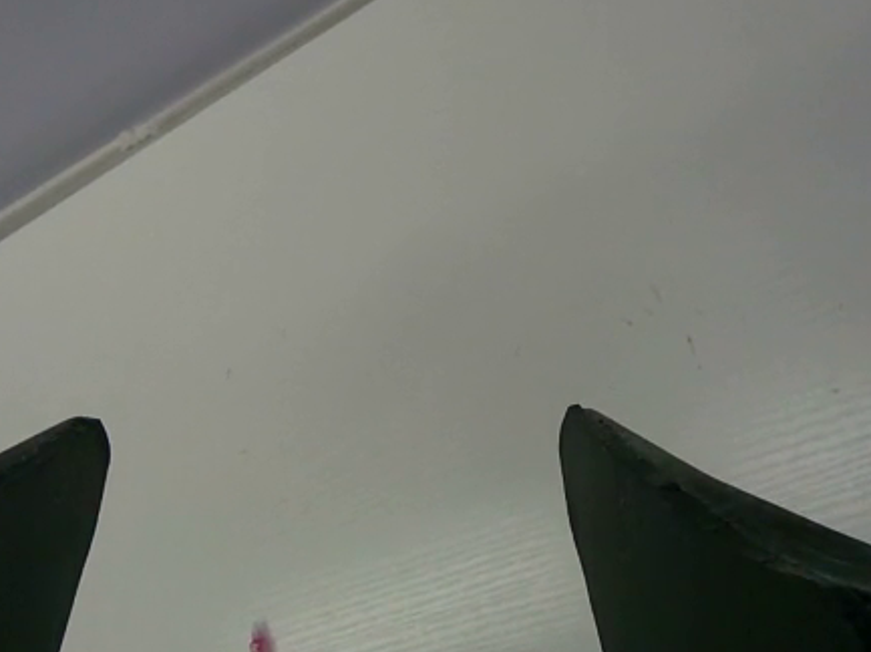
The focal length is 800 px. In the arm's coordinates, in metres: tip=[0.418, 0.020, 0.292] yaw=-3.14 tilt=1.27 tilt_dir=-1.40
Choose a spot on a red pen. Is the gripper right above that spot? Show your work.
Red pen: pixel (260, 644)
Going straight down, the gripper lands at: (611, 539)
Gap right in the image ≈ -0.191 m
Gap up in the image ≈ -0.047 m
Image right, in the arm's axes = (cos(yaw), sin(yaw)) = (cos(-3.14), sin(-3.14)) = (-1.000, -0.002)
Image up, in the arm's axes = (-sin(yaw), cos(yaw)) = (0.002, -1.000)
Move = gap right × image right + gap up × image up = -0.191 × (-1.000, -0.002) + (-0.047) × (0.002, -1.000) = (0.191, 0.047) m
Target = tip + move = (0.418, 0.020) + (0.191, 0.047) = (0.609, 0.067) m
Distance to move = √(0.191² + 0.047²) = 0.197 m
Lined up (within 0.02 m)? 0.197 ≥ 0.02, so no
